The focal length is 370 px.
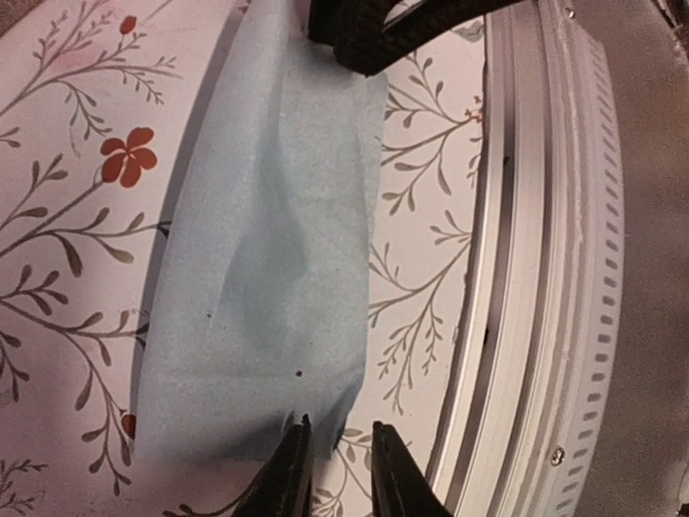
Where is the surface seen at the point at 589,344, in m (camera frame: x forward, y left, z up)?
(0.160, -0.131, -0.048)

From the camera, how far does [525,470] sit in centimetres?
13.9

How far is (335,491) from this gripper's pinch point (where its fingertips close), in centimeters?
3.1

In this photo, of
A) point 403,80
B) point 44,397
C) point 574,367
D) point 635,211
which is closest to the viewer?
point 44,397

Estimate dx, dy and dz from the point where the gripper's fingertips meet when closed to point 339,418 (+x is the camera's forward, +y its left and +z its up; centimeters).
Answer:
(1.5, 0.1, 0.0)

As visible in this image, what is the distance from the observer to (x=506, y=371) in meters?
0.14

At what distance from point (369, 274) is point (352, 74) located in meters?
0.07

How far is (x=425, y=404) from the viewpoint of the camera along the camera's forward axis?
12.1 cm

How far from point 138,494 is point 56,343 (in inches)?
2.02

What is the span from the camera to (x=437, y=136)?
0.433ft

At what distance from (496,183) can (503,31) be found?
9.2 cm

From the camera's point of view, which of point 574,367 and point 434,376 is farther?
point 574,367

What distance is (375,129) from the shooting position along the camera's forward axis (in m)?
0.12

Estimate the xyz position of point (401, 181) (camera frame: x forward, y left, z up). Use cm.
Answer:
(12.4, -2.1, 2.5)

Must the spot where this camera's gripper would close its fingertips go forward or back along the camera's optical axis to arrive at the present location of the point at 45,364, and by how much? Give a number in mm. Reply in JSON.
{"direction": "back", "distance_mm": 17}

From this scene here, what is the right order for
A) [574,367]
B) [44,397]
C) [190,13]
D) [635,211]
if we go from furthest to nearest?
[635,211] > [574,367] > [190,13] > [44,397]

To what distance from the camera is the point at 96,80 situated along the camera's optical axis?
87 mm

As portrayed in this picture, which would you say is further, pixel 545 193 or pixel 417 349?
pixel 545 193

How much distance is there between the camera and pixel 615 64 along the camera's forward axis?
21.3 centimetres

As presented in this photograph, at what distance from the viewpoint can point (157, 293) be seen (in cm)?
8.2

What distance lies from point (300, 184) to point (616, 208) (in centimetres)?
19.5

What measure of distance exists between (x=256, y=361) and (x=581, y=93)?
23.0cm

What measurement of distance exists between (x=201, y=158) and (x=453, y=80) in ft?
0.36

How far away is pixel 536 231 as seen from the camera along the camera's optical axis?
0.489ft

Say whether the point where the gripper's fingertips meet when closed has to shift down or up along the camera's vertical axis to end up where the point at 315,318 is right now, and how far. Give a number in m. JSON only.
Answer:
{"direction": "up", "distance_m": 0.033}

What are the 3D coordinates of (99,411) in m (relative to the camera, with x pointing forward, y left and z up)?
(0.082, 0.068, -0.045)

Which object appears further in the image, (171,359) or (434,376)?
(434,376)
